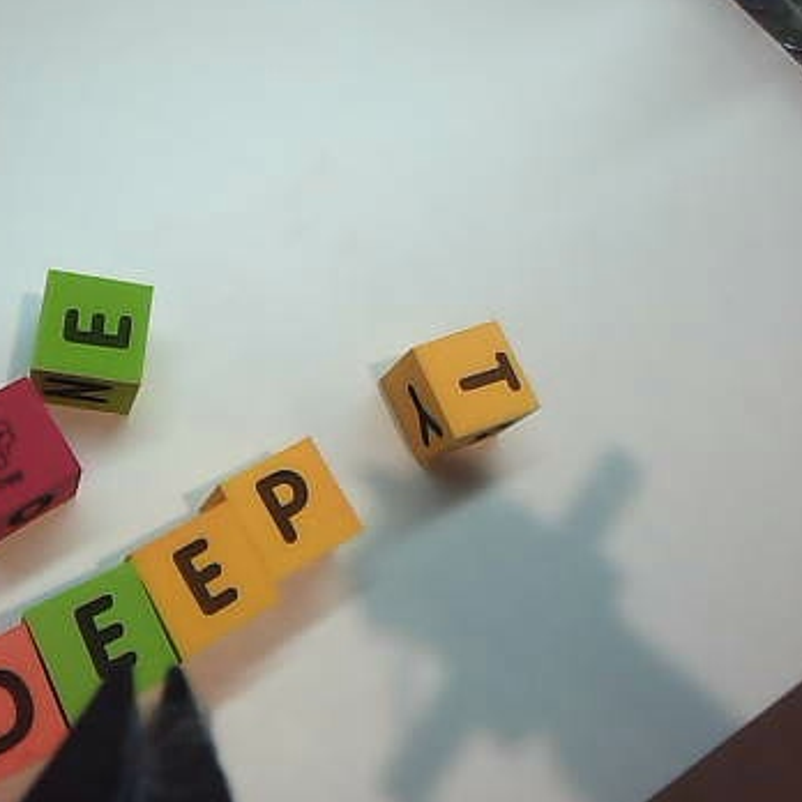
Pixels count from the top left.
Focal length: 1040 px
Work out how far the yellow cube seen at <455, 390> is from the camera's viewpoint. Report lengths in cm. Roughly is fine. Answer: 51 cm, roughly.
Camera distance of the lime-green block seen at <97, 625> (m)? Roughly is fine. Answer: Somewhere near 0.44 m.
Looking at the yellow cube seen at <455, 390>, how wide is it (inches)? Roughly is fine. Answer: Looks like 3 in.
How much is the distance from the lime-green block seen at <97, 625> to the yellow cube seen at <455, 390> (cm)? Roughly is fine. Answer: approx 20 cm
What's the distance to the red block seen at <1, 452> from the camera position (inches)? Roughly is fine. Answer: It's roughly 18 in from the lens.
